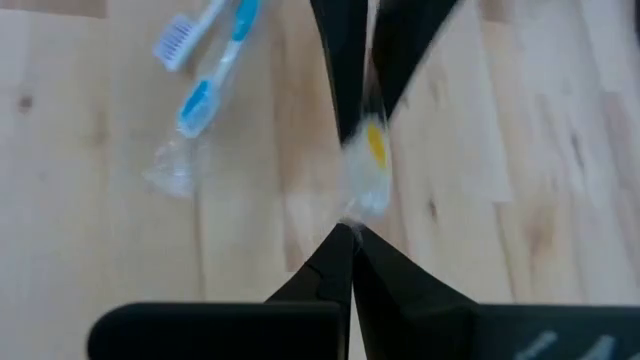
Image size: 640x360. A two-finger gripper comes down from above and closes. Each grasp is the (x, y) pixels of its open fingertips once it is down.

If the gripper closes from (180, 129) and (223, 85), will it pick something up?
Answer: No

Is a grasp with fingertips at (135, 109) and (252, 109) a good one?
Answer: Yes

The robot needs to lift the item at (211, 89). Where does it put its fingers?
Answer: [[173, 89], [231, 123]]

